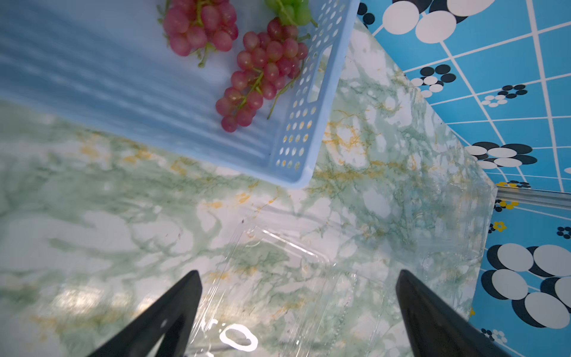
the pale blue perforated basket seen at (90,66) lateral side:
left
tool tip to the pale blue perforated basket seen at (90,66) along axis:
14 cm
